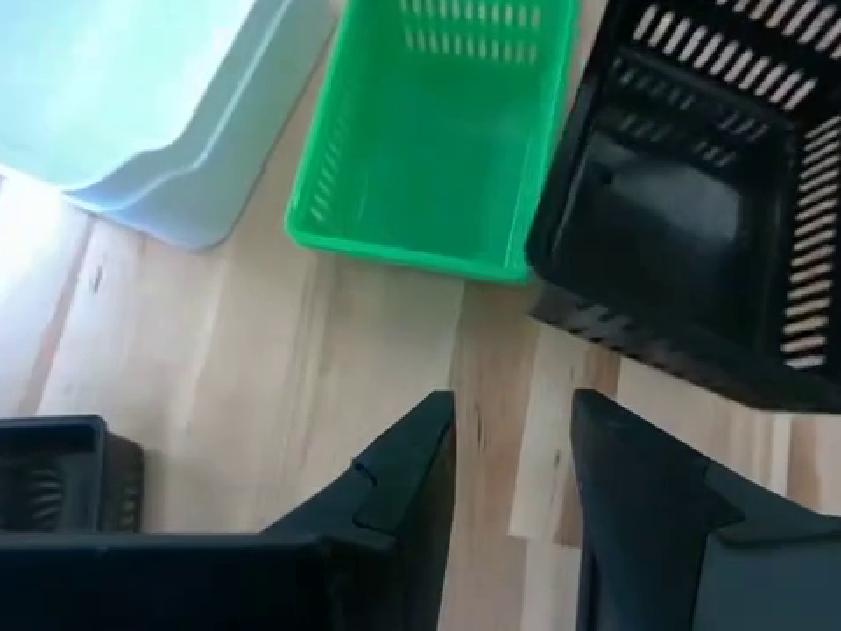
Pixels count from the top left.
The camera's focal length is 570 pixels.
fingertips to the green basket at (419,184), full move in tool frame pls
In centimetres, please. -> left: 3.9 centimeters, up: 1.7 centimeters, forward: 23.3 centimeters
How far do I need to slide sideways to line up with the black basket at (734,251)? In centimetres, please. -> right: 13.2 centimeters
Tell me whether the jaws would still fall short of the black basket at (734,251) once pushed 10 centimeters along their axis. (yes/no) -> yes
